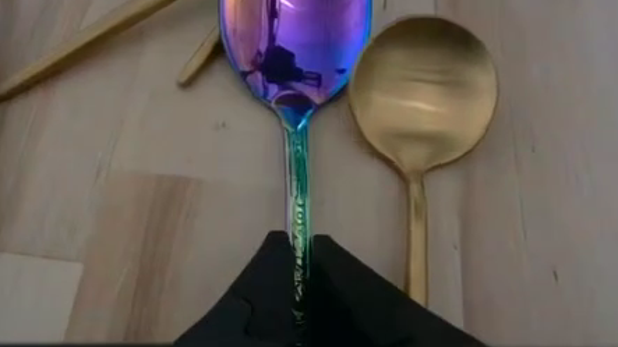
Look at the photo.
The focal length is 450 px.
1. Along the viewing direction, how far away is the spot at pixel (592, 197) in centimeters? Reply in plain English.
The spot at pixel (592, 197) sits 10.7 centimetres from the camera.
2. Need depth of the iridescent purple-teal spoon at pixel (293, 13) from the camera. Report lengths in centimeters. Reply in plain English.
In camera coordinates, the iridescent purple-teal spoon at pixel (293, 13) has a depth of 10.6 centimetres.
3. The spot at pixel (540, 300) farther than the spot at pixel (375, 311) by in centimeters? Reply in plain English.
The extra depth of the spot at pixel (540, 300) over the spot at pixel (375, 311) is 2.8 centimetres.
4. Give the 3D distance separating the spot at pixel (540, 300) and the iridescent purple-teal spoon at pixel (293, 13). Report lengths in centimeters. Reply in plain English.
Measured in 3D, the distance from the spot at pixel (540, 300) to the iridescent purple-teal spoon at pixel (293, 13) is 8.2 centimetres.
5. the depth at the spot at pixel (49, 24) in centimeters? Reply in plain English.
Measured from the camera, the spot at pixel (49, 24) is 10.3 centimetres away.
